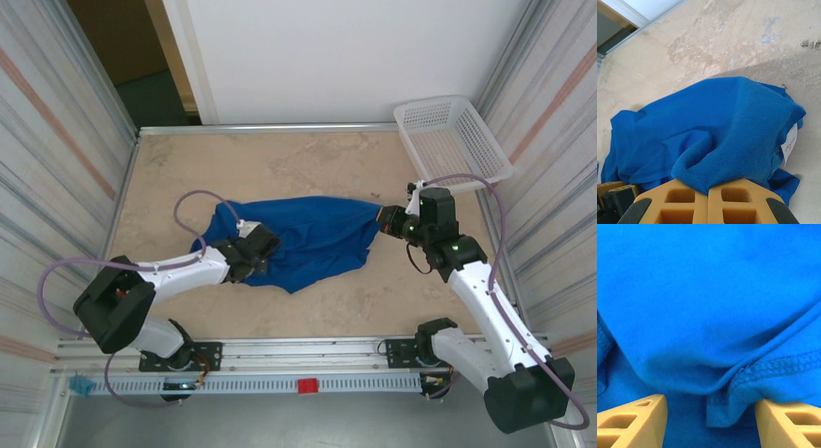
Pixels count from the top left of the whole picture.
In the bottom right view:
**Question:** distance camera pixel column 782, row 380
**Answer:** I'd say 0.074 metres.

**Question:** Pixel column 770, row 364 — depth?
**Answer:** Roughly 0.076 metres from the viewpoint.

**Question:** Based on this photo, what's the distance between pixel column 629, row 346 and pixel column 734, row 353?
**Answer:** They're about 0.050 metres apart.

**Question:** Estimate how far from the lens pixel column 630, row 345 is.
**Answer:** Its depth is about 0.086 metres.

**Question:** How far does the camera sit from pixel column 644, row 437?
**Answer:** The camera is 0.065 metres from pixel column 644, row 437.

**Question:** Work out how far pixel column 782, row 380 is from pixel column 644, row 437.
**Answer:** I'd say 0.057 metres.

